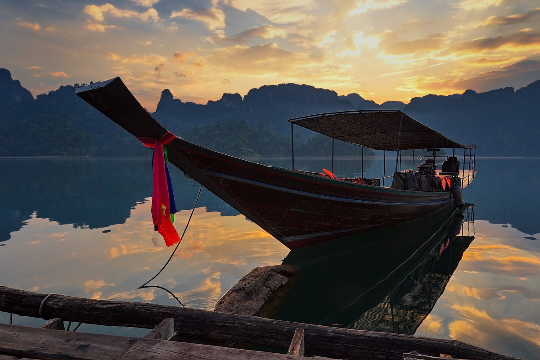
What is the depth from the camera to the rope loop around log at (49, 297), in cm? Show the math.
Edges: (59, 294), (40, 318)
True size parallel to the image plane: about 26.4 cm
Size in the image = sqrt((59 - 40)^2 + (318 - 294)^2) = 31 px
Focal length: about 300 px
Distance = focal length * true size / size in the image = 300 * 26.4 / 31 = 255.5 cm
